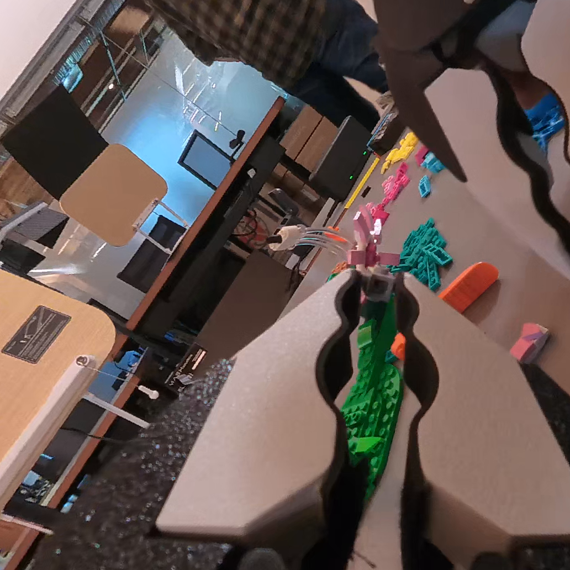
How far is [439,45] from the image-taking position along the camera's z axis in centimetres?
17.4

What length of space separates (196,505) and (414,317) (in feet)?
0.21

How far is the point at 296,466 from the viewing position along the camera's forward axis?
71mm

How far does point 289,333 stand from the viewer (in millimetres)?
105

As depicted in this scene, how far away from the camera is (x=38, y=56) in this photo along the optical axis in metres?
3.81

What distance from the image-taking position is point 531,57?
0.479 feet

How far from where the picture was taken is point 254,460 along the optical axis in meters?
0.07

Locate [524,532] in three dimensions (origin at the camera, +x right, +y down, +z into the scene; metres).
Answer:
(0.034, 0.035, 0.055)

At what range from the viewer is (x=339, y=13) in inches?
61.68

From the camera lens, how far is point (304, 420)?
8.0 cm

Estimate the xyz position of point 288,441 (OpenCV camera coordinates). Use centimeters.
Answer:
(0.1, 2.7, 7.6)

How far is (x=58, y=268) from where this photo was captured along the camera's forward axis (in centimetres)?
340.8

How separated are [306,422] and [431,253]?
0.23 m

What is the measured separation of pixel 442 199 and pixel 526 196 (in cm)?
19.8

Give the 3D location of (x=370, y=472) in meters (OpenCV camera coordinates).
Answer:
(0.045, 0.095, 0.213)
